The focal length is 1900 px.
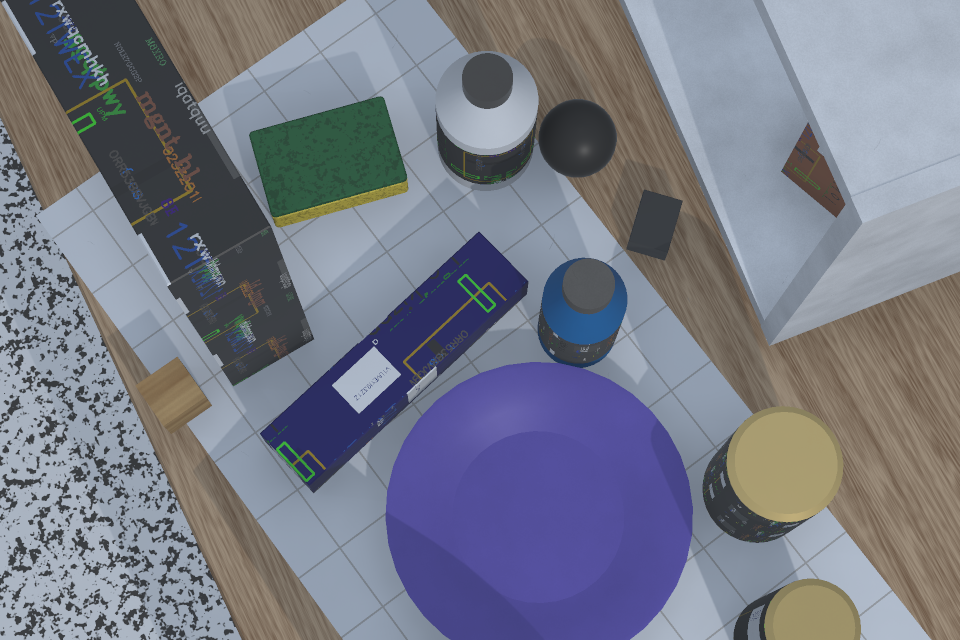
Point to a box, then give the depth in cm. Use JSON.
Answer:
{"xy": [169, 176], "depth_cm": 94.7}

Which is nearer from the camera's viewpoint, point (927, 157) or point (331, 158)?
point (927, 157)

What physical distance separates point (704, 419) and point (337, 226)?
265mm

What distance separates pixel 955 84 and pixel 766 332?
29.6 centimetres

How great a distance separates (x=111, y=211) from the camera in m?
1.224

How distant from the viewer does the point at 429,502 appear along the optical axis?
1174 mm

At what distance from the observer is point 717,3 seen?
124.3 centimetres

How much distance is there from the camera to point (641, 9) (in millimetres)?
1242

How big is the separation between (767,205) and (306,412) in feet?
1.057

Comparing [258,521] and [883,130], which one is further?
[258,521]

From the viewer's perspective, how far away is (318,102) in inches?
48.85

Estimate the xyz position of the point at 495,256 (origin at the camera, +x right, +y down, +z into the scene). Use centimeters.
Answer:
(1.0, -4.0, 118.2)

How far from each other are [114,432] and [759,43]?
2.812 feet

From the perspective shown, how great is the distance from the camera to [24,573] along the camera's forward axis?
1.810 meters

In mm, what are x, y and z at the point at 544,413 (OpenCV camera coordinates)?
(40, 59, 1188)

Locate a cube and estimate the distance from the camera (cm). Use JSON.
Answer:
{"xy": [173, 395], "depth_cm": 116.6}

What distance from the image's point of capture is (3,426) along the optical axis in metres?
1.840

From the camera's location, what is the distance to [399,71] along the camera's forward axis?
1246 millimetres

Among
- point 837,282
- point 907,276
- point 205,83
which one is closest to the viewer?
point 837,282
